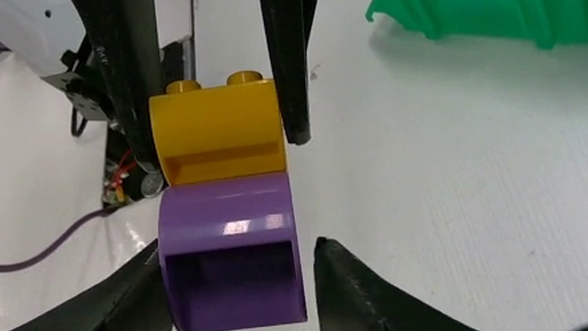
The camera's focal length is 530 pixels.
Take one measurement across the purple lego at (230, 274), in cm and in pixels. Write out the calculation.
Actual span ≈ 3.8 cm
Opposite edges: (219, 181), (238, 329)
Span in the image = √((238 - 219)² + (329 - 181)²) = 149 px
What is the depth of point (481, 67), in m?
0.41
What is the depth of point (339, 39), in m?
0.51
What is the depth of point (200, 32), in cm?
63.3
